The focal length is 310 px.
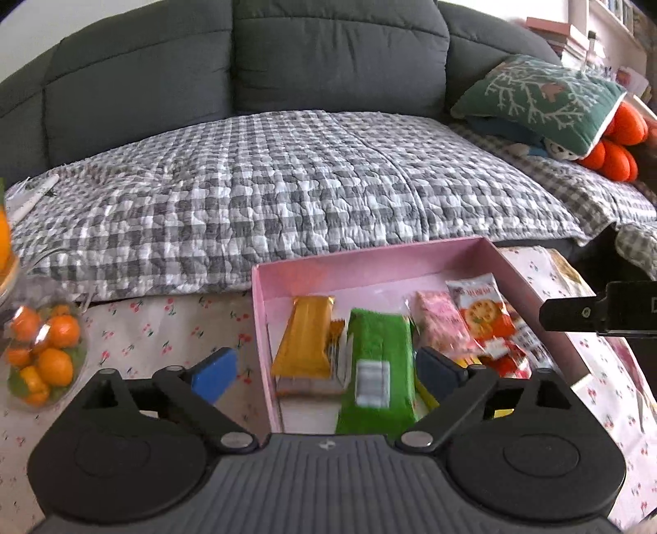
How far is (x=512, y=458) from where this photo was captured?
0.05 m

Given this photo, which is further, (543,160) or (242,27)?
(242,27)

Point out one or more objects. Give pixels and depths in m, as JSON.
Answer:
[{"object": "green packet", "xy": [380, 353], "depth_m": 0.196}, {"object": "gold bar", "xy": [305, 343], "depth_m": 0.224}, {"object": "pink box", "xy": [370, 263], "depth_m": 0.289}]

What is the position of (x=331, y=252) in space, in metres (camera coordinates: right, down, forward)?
(0.006, -0.026, 0.302)

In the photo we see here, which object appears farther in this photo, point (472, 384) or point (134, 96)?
point (134, 96)

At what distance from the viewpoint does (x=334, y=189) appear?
0.32 meters

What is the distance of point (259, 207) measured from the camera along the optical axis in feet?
0.99

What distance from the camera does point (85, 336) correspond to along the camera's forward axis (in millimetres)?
237

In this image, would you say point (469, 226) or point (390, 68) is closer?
point (469, 226)

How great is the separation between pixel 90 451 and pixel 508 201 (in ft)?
1.50

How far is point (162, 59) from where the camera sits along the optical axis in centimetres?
52.8

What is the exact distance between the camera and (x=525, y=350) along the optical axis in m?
0.21

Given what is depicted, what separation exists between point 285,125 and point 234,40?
33.1 centimetres

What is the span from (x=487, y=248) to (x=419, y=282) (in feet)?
0.28

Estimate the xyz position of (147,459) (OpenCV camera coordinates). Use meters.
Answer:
(-0.038, 0.038, 0.048)

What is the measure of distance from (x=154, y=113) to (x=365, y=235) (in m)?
0.63

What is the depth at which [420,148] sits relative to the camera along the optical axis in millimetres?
469

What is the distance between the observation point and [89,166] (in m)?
0.47
